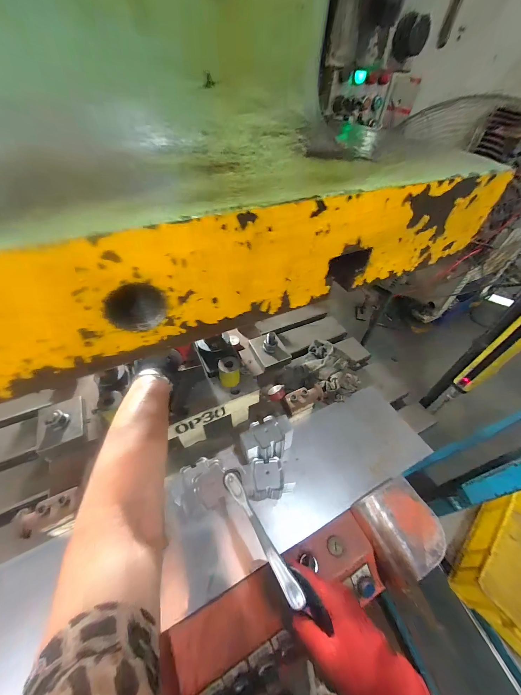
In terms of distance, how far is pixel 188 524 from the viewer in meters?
0.46

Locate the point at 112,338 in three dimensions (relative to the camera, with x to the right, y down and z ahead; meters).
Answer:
(-0.084, -0.005, 0.144)

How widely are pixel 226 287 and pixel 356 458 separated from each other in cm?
53.1

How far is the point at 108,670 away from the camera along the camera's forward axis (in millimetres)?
145

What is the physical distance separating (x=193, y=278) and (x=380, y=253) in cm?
15.1

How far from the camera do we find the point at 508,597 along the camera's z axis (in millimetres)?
602

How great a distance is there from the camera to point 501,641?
0.56m

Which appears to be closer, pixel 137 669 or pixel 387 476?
pixel 137 669

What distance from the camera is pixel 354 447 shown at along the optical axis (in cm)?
56.2

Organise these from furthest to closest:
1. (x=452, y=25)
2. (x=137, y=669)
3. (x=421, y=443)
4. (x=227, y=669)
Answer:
(x=452, y=25), (x=421, y=443), (x=227, y=669), (x=137, y=669)

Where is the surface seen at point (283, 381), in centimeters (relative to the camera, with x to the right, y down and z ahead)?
(5.9, 8.6, 64.6)

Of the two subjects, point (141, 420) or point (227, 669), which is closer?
point (141, 420)

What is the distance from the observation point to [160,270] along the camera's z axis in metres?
0.13

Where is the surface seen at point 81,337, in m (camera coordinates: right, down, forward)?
(-0.095, -0.005, 0.135)

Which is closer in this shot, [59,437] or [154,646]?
[154,646]

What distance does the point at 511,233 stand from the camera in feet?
6.03

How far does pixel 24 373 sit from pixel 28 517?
0.46 m

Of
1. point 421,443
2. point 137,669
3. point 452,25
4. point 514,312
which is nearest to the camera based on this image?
point 137,669

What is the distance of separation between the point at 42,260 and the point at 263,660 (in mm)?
583

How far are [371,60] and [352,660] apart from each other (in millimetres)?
713

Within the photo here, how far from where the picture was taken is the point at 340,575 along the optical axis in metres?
0.42

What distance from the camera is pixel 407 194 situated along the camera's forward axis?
16.8 cm

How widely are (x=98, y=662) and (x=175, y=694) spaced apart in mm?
353
